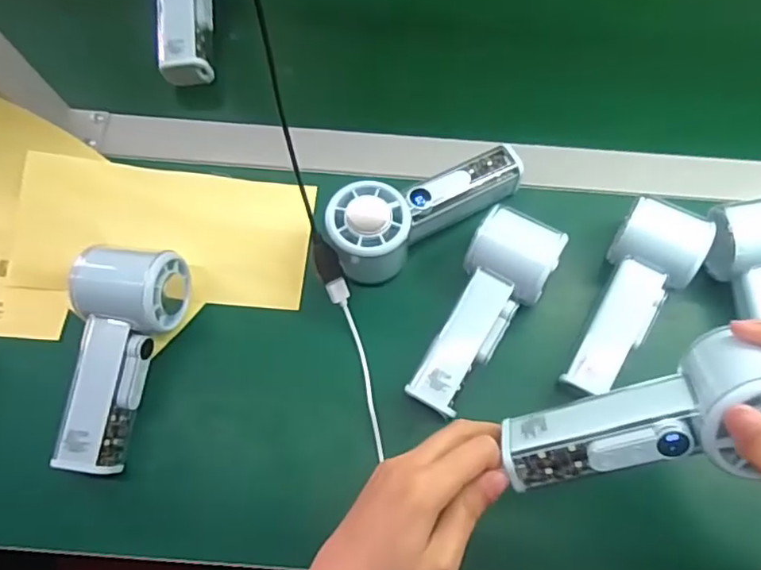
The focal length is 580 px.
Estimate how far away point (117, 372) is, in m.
0.359
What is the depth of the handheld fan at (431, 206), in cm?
42.7
